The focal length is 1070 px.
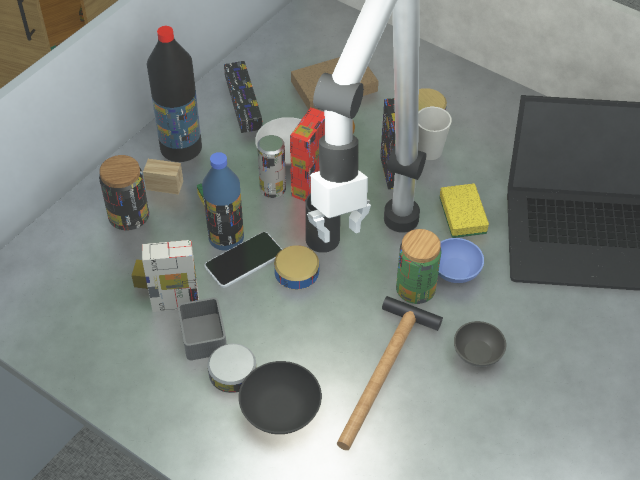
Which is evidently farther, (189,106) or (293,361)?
(189,106)

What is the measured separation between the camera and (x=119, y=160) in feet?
6.665

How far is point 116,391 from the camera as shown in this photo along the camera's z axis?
1.872m

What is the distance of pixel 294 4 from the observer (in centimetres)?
254.6

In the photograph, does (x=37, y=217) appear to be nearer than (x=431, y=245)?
No

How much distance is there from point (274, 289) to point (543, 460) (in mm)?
580

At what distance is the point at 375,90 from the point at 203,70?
1.315ft

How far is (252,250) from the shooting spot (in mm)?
2062

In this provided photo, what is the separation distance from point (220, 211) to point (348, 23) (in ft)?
2.410

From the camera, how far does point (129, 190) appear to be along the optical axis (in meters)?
2.013

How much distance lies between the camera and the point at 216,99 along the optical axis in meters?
2.339

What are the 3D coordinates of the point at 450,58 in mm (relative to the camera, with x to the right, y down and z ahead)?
(296, -411, 2427)

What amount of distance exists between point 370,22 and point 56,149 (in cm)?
86.5

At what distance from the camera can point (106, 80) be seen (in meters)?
2.155

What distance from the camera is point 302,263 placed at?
200.9 centimetres

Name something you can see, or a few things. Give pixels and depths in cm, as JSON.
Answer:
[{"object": "bowl", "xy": [460, 260], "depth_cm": 205.5}, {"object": "phone", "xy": [243, 259], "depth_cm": 204.8}]

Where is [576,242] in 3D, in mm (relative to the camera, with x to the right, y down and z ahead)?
(496, 5, 2073)

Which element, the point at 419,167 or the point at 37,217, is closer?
the point at 419,167
